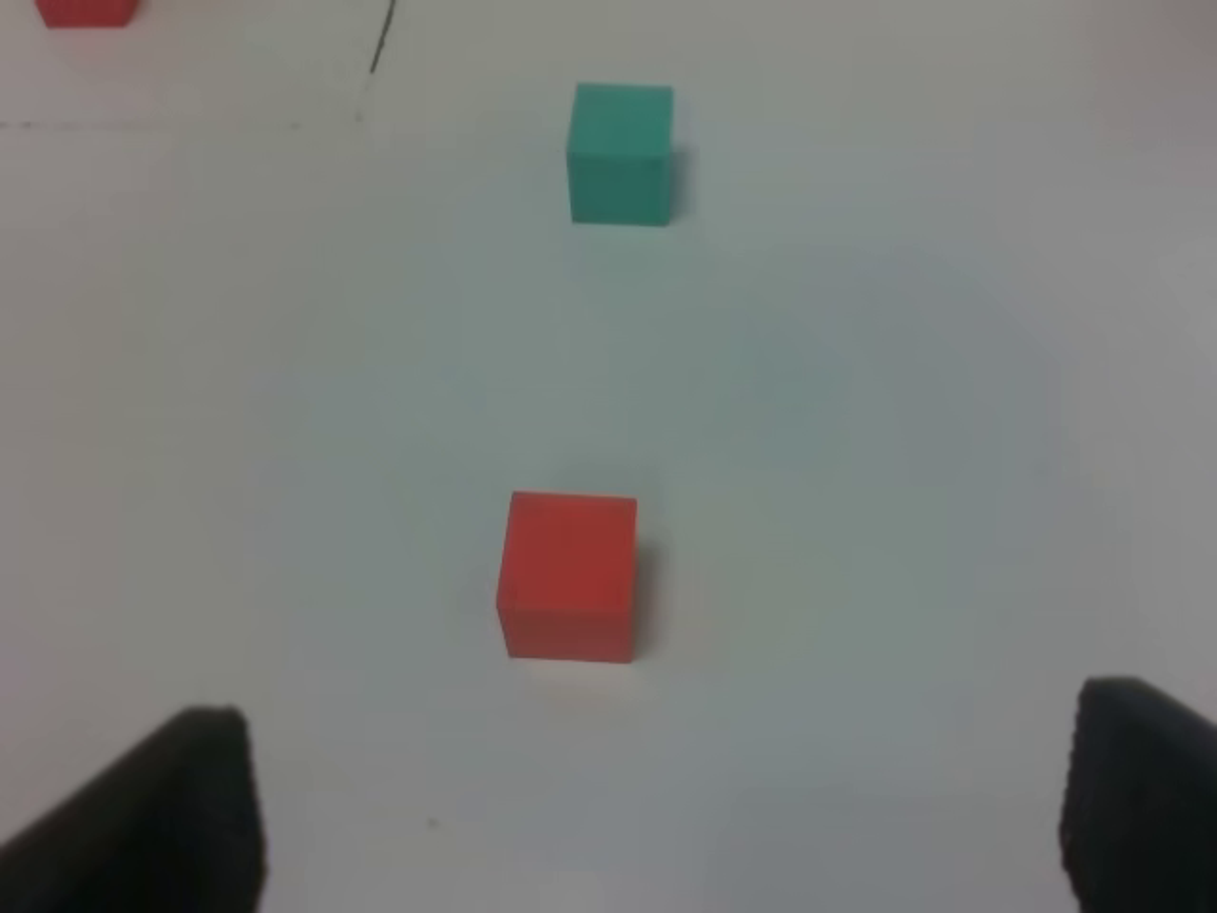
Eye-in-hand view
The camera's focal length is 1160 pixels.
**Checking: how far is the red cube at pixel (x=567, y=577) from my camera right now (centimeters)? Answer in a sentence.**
The distance from the camera to the red cube at pixel (x=567, y=577) is 35.3cm.

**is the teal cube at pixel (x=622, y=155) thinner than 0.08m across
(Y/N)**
Y

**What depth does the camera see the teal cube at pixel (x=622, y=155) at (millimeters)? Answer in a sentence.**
The teal cube at pixel (x=622, y=155) lies at roughly 458mm from the camera.

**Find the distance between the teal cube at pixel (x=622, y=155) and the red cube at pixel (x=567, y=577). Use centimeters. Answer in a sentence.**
The estimated distance from the red cube at pixel (x=567, y=577) to the teal cube at pixel (x=622, y=155) is 18.9cm.

